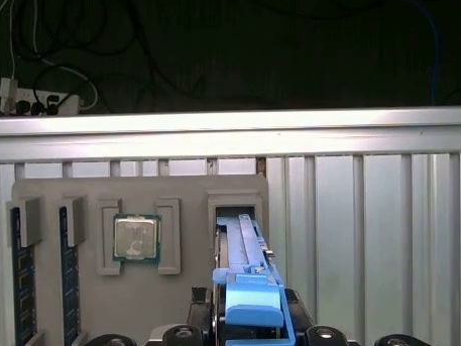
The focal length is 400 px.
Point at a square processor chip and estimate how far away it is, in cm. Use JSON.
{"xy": [136, 238], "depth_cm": 30.8}
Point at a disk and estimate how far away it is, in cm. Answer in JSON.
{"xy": [243, 242], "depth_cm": 20.1}
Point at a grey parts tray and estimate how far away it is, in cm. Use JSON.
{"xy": [193, 192], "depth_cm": 31.9}
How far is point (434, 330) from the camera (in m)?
0.330
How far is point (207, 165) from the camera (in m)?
0.326
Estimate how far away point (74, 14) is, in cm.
115.0
